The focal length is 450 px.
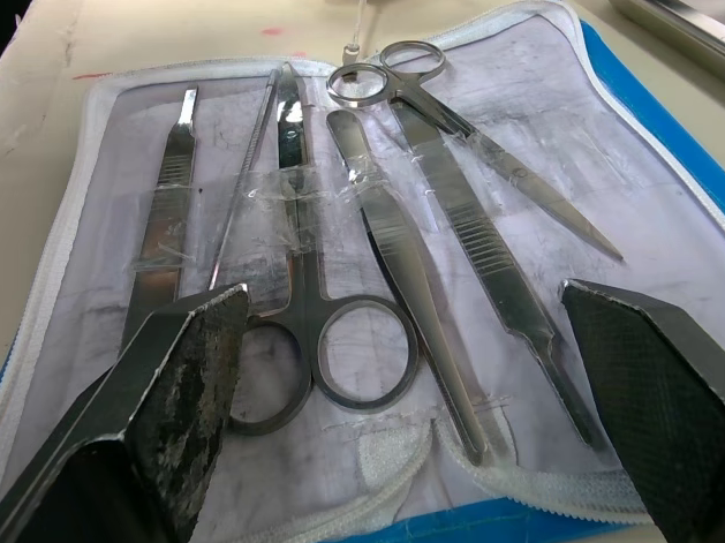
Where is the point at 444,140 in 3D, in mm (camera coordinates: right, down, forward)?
(25, -41, 138)

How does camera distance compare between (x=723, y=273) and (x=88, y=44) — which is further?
(x=88, y=44)

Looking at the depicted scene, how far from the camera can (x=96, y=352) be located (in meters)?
0.098

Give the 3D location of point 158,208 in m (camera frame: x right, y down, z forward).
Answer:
(-0.058, -0.018, 0.127)

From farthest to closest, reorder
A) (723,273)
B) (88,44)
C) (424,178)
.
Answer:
(88,44) → (424,178) → (723,273)

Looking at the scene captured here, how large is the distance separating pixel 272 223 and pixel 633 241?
3.61 inches

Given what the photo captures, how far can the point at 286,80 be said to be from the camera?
16.2 cm

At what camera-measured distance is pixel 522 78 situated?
6.11 inches

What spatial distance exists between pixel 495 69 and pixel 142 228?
0.131 metres

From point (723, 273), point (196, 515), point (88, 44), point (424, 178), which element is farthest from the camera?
point (88, 44)

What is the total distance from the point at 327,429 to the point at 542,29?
16.1cm

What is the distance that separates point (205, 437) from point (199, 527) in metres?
0.018

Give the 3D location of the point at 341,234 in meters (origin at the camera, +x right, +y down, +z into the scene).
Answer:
(-0.006, -0.010, 0.118)

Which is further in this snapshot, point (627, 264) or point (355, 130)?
point (355, 130)

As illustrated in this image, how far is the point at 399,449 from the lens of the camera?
8.6 cm

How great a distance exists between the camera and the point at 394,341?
0.100 meters

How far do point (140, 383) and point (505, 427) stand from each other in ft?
0.216

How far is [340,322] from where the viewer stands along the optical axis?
10.4cm

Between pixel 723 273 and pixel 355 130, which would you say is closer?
pixel 723 273

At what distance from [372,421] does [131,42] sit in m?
0.198

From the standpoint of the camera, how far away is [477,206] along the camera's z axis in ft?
0.395

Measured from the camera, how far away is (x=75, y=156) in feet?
0.475

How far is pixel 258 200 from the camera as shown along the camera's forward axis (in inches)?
4.97
